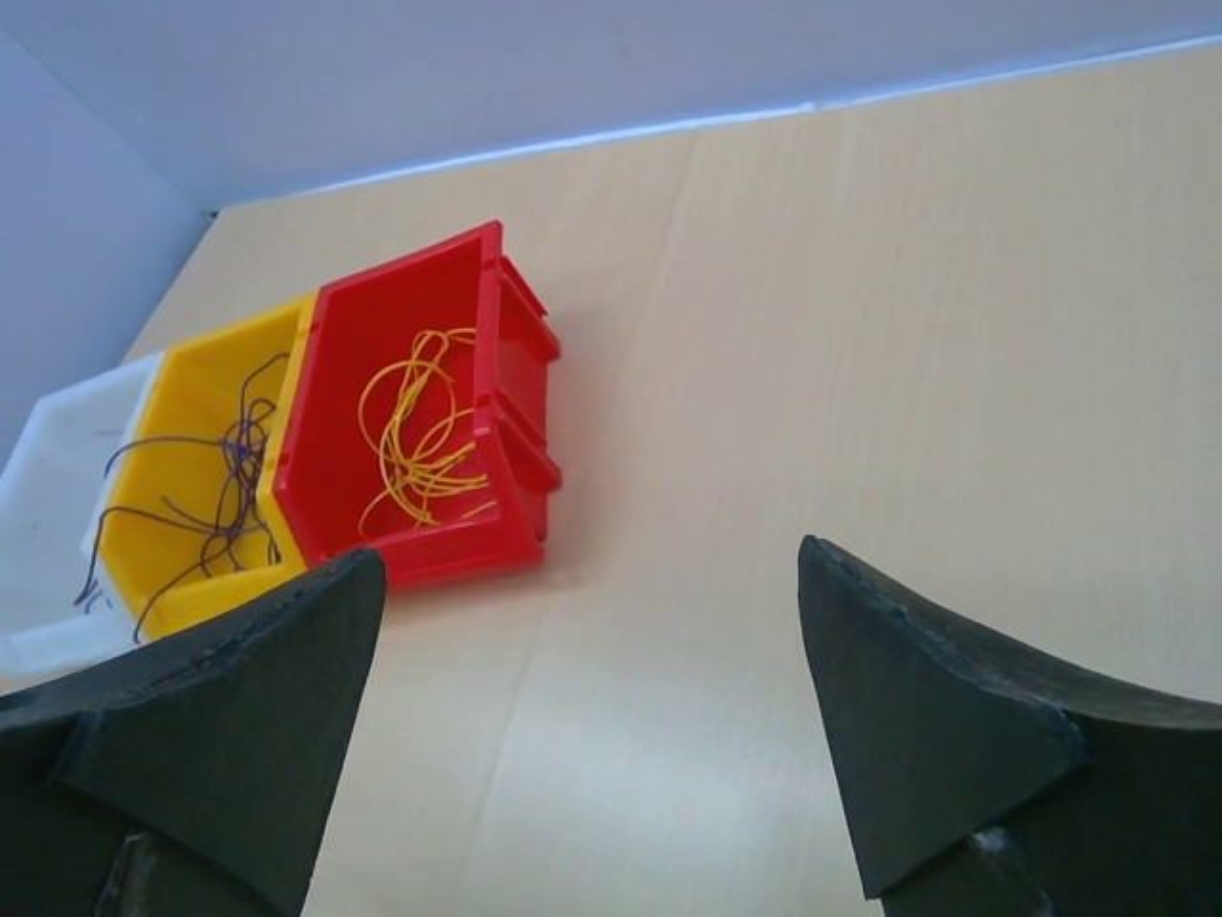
(1) How wide must the gripper open to fit around the red plastic bin at x=455, y=285? (Unit: centimeters) Number only.
Solution: 13.1
(2) Identify the one closer to the camera: the red plastic bin at x=455, y=285 or the white bin at x=52, y=488.
Solution: red plastic bin
